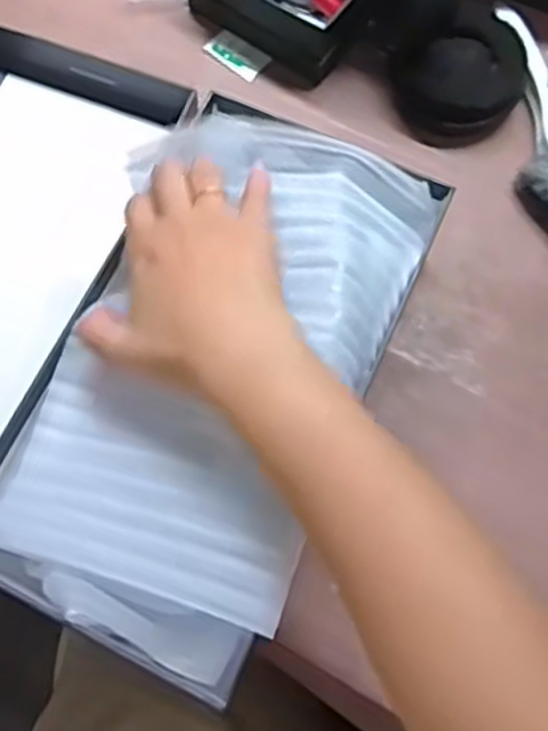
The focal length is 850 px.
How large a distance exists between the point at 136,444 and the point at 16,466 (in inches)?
2.41

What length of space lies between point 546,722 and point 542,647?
2.3 centimetres

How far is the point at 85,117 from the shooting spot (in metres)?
0.607

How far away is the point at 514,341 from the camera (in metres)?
0.555

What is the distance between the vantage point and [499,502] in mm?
525

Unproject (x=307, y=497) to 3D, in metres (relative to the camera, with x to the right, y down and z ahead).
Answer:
(0.013, 0.051, 0.354)

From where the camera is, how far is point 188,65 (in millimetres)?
605

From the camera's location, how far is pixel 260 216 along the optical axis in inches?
17.26

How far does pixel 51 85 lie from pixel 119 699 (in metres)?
0.425

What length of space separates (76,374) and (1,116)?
0.819 ft

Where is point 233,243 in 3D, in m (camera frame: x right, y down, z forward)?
(-0.020, -0.061, 0.413)

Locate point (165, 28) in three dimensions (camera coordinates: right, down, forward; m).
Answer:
(-0.082, -0.254, 0.613)

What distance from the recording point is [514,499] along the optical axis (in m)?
0.525

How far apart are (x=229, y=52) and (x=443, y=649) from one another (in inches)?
17.39

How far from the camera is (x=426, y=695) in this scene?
1.109 ft

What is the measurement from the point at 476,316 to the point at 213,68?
0.258 metres

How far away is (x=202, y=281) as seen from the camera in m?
0.393

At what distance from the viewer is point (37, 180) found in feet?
1.926
